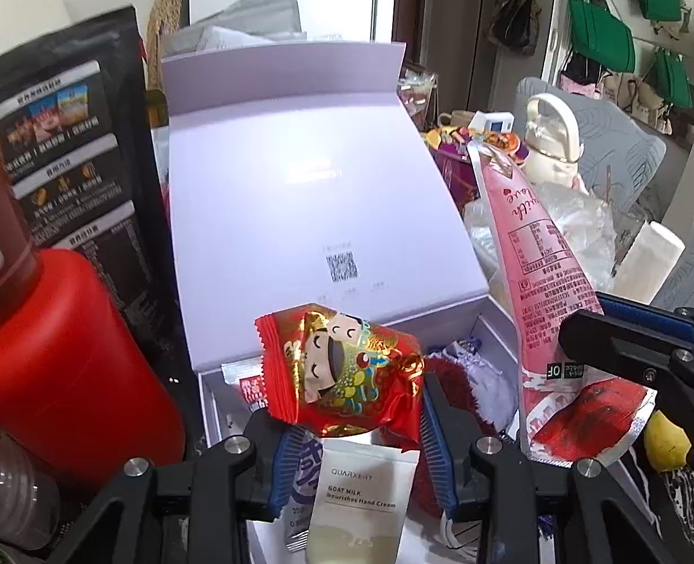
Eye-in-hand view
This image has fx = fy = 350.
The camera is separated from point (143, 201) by 20.6 centimetres.
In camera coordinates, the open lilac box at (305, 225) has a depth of 24.0 centimetres.
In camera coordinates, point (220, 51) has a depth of 22.5 centimetres.
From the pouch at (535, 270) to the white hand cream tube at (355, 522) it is 15.0 centimetres.
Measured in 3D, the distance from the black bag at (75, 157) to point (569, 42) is 202.6 centimetres.
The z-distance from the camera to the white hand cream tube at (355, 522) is 14.8 centimetres.
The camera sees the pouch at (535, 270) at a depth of 11.8 centimetres.
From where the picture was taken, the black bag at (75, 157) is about 15.5 centimetres away.
